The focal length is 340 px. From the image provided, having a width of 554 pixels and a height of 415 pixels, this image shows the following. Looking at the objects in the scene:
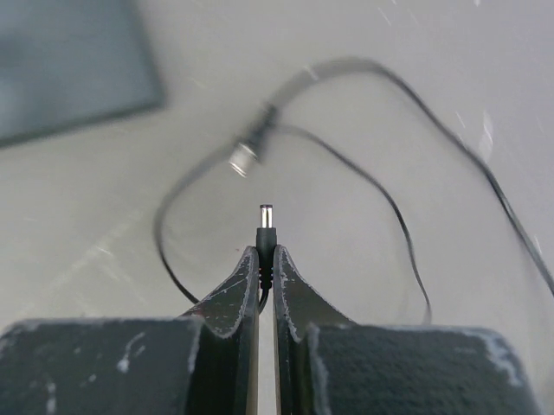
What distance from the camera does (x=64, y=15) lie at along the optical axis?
217 millimetres

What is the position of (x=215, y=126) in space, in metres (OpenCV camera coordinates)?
(-0.047, -0.065, 0.263)

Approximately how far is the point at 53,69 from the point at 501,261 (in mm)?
399

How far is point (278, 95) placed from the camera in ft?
0.900

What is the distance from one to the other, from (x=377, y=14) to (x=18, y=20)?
0.271 meters

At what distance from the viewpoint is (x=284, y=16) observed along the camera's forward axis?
0.277 m

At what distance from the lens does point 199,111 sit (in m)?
0.260

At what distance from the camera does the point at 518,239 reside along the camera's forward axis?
0.326 metres

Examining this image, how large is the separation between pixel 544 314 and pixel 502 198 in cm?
12.4

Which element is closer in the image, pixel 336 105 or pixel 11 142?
pixel 11 142

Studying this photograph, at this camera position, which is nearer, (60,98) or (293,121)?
(60,98)

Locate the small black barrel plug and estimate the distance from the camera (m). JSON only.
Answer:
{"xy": [266, 217], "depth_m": 0.143}

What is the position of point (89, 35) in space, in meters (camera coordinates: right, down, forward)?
(-0.123, -0.115, 0.221)

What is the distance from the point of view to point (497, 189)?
0.322 meters

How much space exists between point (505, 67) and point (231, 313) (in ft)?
1.241

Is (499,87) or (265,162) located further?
(499,87)

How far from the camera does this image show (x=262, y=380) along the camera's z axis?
0.266m

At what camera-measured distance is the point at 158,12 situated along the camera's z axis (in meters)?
0.255
